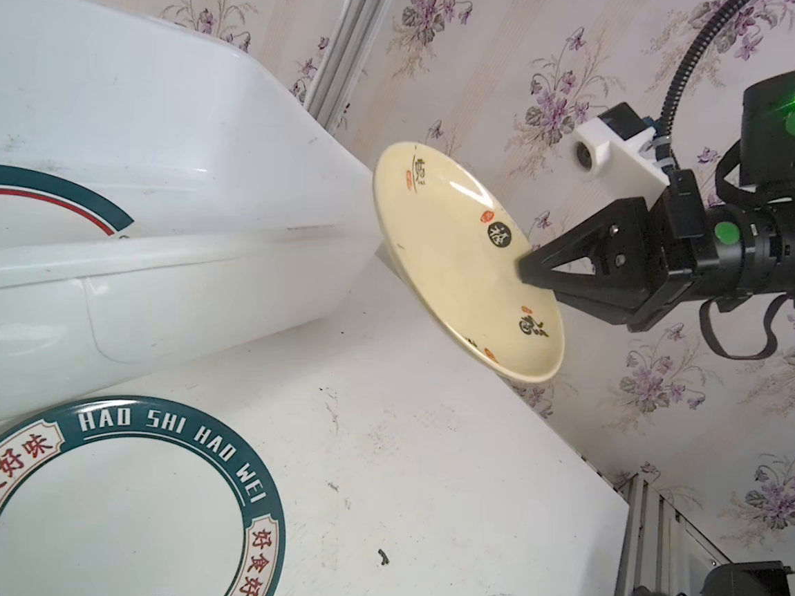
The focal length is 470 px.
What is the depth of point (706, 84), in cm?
55.7
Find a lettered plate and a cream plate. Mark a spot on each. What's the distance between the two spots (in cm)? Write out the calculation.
Lettered plate: pixel (115, 506), depth ≈ 28.9 cm
Cream plate: pixel (456, 241), depth ≈ 29.4 cm
Offset across the image ≈ 26.2 cm
Depth offset = 29.4 − 28.9 = 0.5 cm
Distance = √(offset across the image² + depth offset²) = √(26.2² + 0.5²) = 26.2 cm
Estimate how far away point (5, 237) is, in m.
0.364
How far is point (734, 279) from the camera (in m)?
0.294
